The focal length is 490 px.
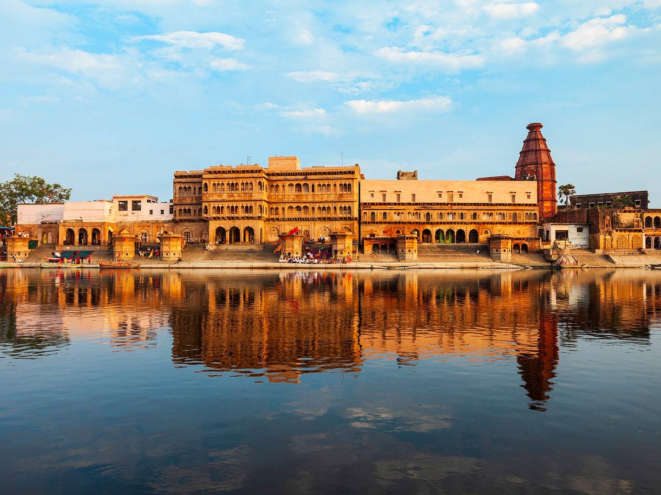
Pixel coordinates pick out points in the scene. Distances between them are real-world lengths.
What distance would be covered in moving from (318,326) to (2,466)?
12.4 meters

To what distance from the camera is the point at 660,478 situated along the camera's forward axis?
7007 millimetres

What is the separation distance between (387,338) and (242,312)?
28.1 ft

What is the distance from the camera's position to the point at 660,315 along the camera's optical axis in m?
23.1

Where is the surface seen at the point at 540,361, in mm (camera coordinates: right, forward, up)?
(5813, 13646, -3151)

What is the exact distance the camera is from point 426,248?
75571mm

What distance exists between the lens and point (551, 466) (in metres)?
7.38

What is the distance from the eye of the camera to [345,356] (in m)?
14.0

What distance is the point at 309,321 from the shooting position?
65.8 ft

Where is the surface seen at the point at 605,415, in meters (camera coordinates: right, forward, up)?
(5.28, 9.49, -3.23)

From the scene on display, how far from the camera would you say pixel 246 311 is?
23265 mm

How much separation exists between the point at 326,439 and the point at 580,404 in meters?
5.49

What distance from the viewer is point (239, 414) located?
9.30 meters

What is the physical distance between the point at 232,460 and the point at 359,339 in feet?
30.7

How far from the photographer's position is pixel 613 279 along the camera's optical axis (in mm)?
47952

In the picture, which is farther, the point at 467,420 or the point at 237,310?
the point at 237,310

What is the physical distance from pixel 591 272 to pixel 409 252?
2293cm

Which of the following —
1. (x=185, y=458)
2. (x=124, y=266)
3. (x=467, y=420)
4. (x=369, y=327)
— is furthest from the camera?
(x=124, y=266)

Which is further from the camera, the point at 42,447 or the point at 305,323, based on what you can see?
the point at 305,323

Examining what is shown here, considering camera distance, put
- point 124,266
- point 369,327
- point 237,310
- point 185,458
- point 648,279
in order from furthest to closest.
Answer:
point 124,266, point 648,279, point 237,310, point 369,327, point 185,458

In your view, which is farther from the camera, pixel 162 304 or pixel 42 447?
pixel 162 304

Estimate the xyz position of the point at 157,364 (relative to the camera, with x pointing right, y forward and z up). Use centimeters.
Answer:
(-466, 1309, -317)

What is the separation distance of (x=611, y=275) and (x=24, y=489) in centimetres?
5819
